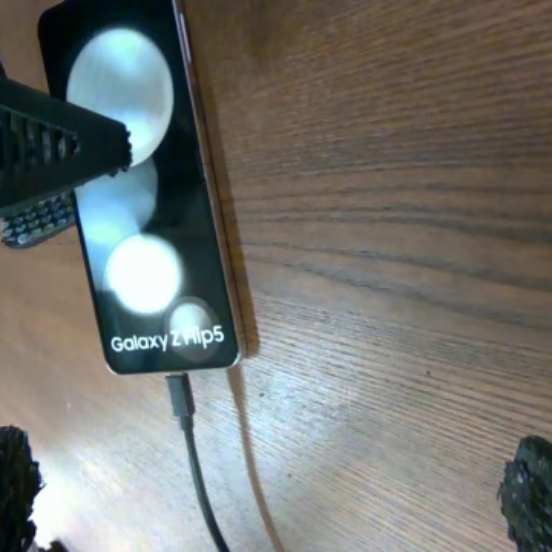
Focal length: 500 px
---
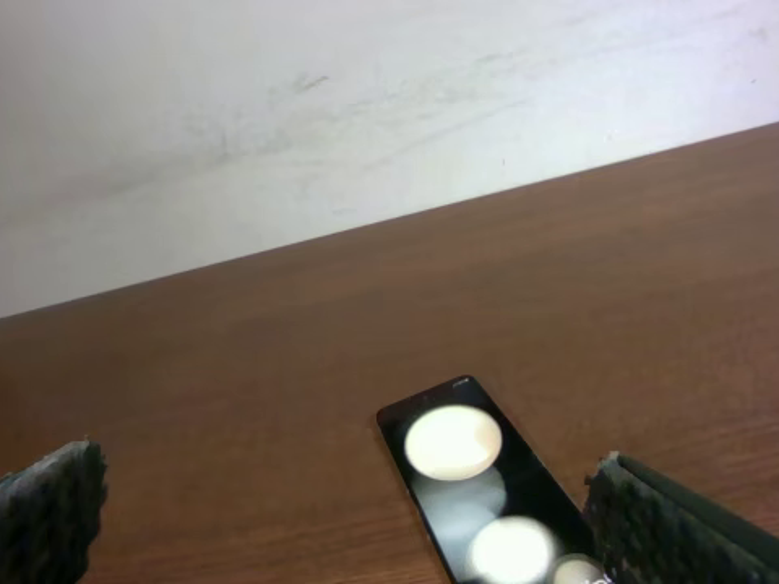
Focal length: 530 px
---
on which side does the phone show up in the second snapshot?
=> right
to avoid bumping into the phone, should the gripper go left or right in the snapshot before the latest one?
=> right
